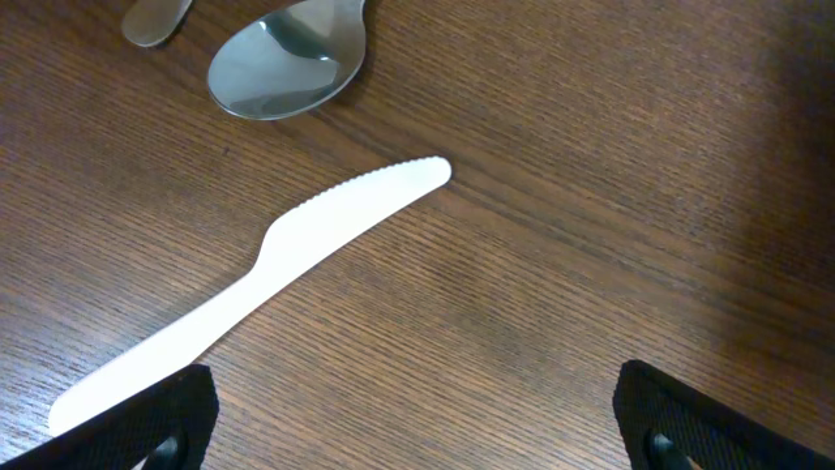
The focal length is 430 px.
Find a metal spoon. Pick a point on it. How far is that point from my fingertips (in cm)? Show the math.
Where the fingertips would meet: pixel (415, 386), depth ≈ 9.5 cm
Metal spoon: pixel (288, 65), depth ≈ 15.0 cm
Ahead = object depth − fingertip depth = 15.0 − 9.5 = 5.5 cm
Right of the fingertips ≈ -4.5 cm
Down from the fingertips ≈ -9.4 cm
Total distance = √(ahead² + right² + down²) = √(5.5² + (-4.5)² + (-9.4)²) = 11.8 cm
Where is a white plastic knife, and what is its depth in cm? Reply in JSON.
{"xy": [273, 255], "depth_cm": 16.0}
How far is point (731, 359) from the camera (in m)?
0.158
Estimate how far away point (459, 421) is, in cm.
15.8
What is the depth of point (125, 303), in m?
0.162
